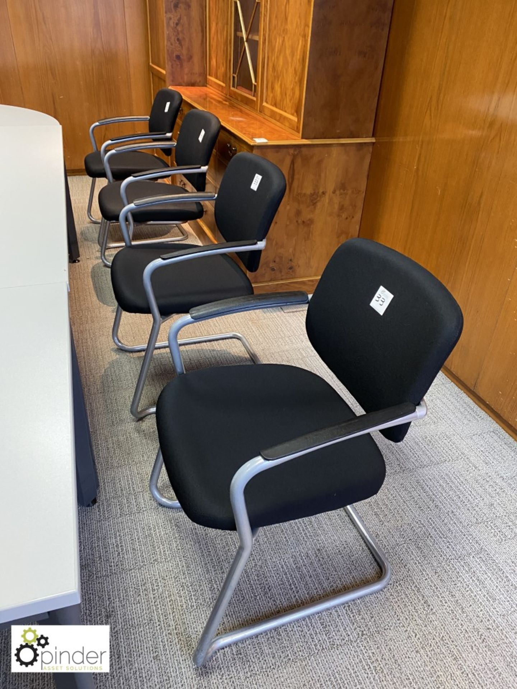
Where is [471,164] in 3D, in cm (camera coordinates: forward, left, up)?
(192, -79, 67)

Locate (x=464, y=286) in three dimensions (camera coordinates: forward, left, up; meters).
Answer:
(2.06, -0.82, 0.23)

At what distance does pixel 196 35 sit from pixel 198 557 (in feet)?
11.1

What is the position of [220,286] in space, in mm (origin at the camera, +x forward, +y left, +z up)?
(1774, 130, 198)

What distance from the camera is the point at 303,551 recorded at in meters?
1.47

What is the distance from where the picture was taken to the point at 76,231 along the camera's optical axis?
10.5ft

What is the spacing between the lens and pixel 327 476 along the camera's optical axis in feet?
3.57

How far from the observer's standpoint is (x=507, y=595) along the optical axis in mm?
1388

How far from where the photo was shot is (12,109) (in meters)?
3.01

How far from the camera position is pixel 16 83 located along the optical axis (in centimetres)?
403

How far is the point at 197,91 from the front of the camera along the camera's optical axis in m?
3.51

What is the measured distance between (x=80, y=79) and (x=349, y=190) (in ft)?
9.22

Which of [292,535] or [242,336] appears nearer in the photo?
[292,535]

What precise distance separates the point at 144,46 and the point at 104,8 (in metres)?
0.37

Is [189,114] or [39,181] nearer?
[39,181]

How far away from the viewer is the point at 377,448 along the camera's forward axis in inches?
46.6

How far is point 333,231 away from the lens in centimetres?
267

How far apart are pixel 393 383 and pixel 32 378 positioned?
0.70 metres

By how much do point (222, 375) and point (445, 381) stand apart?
126 cm

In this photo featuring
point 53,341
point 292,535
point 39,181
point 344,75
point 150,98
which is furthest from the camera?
point 150,98

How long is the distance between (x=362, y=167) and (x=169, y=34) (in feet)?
6.10

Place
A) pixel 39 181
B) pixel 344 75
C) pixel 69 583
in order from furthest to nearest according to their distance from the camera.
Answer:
pixel 344 75
pixel 39 181
pixel 69 583

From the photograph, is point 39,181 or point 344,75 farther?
point 344,75
